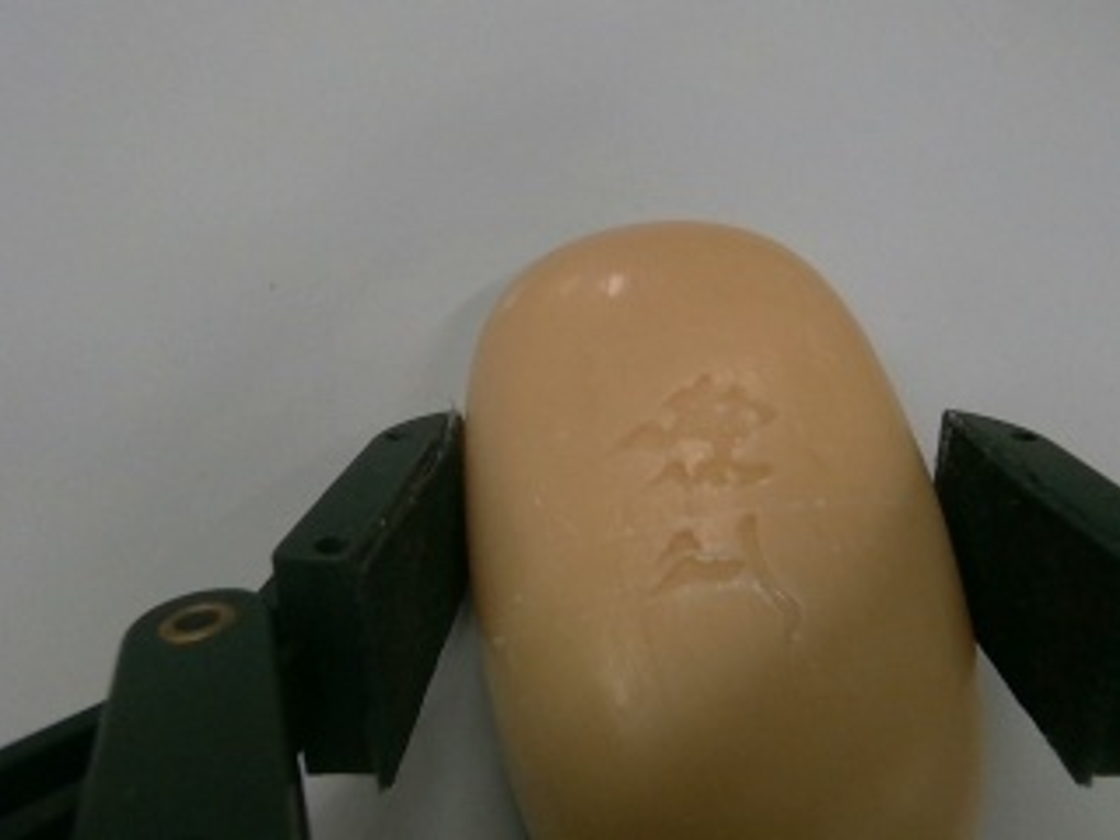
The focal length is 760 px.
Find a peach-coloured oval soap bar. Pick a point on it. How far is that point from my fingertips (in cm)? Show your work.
Where the fingertips would meet: at (684, 470), depth ≈ 11.4 cm
Peach-coloured oval soap bar: at (726, 624), depth ≈ 7.2 cm
Forward = object depth - fingertip depth = 7.2 - 11.4 = -4.2 cm
Right of the fingertips ≈ 0.0 cm
Down from the fingertips ≈ 1.2 cm
Straight-line distance = sqrt(forward^2 + right^2 + down^2) = sqrt((-4.2)^2 + 0.0^2 + 1.2^2) = 4.4 cm
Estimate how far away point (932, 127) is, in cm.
14.1
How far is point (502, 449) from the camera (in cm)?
8.5
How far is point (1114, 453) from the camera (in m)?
0.116
